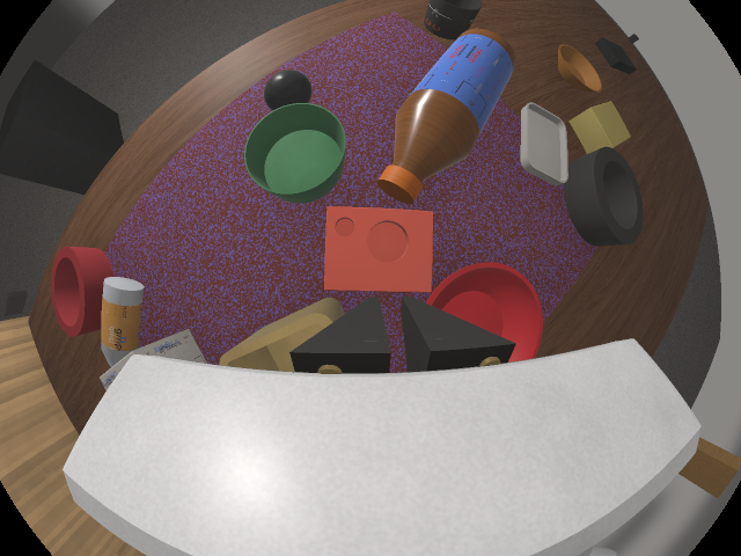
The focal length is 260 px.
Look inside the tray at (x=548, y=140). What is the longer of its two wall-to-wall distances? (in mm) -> 84
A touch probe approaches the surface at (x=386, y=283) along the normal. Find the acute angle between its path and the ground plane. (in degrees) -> 90
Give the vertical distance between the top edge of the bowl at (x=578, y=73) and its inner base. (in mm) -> 22
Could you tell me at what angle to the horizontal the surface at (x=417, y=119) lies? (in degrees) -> 40
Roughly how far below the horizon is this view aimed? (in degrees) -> 86
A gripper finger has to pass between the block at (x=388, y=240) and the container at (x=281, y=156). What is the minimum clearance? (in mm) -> 19
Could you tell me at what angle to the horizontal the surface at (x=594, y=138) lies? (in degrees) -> 90
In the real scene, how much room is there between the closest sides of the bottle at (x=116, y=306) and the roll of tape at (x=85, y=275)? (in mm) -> 16
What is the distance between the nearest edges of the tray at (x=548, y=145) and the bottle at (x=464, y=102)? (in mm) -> 37
